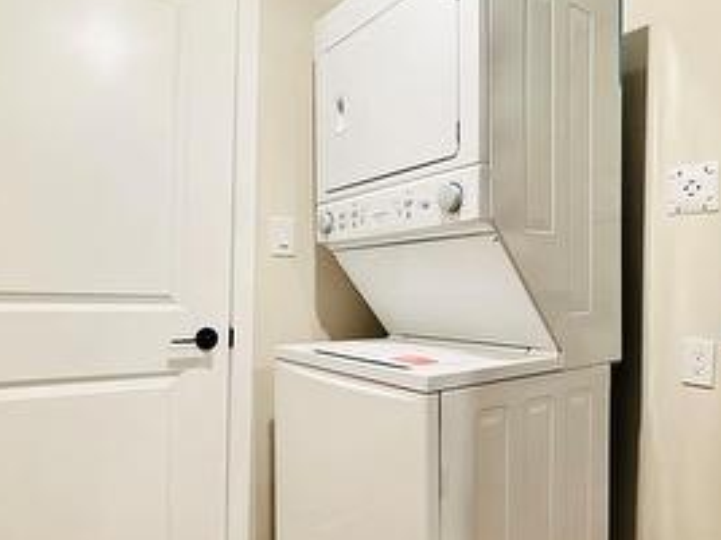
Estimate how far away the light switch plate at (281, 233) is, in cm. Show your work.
Edges: (282, 214), (282, 257)
Actual size ≈ 14.1 cm
Size in the image = 257 - 214 = 43 px
Focal length ≈ 570 px
Distance = focal length * actual size / size in the image = 570 * 14.1 / 43 = 186.9 cm
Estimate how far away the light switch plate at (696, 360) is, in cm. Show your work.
Edges: (698, 337), (698, 388)
Actual size ≈ 13.6 cm
Size in the image = 388 - 337 = 51 px
Distance = focal length * actual size / size in the image = 570 * 13.6 / 51 = 152.0 cm
